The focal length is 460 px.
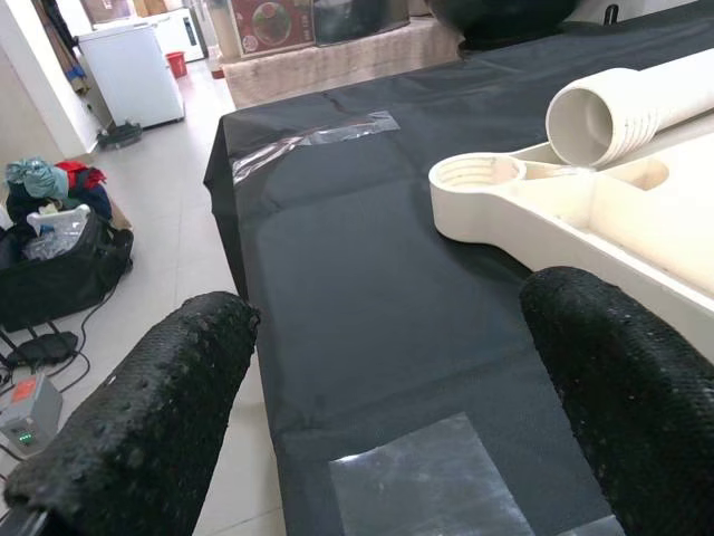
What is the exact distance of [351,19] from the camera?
3.606 ft

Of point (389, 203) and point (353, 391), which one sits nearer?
point (353, 391)

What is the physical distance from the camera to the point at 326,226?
338 mm

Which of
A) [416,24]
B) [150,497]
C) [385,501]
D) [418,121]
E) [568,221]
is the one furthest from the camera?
[416,24]

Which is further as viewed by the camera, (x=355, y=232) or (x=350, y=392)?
(x=355, y=232)

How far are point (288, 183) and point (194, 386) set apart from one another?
0.357m

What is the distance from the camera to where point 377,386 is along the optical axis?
210 millimetres

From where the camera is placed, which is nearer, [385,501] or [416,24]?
[385,501]

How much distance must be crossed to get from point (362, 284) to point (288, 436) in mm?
105

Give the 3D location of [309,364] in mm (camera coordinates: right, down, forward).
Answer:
(-24, 46, 229)

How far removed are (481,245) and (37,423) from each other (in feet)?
4.170

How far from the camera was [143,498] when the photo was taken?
6.0 cm

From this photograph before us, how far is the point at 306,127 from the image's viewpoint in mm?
537

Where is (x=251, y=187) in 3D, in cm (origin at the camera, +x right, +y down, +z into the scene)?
(-9.9, -8.0, 42.6)

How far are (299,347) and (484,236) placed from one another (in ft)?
0.426

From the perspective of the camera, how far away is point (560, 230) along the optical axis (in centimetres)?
22.3

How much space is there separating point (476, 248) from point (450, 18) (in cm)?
82.4

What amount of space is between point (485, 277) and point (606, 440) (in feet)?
0.620

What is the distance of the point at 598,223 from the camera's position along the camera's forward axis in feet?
0.892

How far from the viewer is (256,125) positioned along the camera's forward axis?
1.911 ft

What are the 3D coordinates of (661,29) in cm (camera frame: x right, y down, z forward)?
(42.3, -33.9, 63.1)

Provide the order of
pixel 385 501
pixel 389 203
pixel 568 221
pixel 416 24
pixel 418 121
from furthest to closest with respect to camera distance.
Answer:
pixel 416 24
pixel 418 121
pixel 389 203
pixel 568 221
pixel 385 501

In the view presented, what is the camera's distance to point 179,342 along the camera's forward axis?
0.074 m
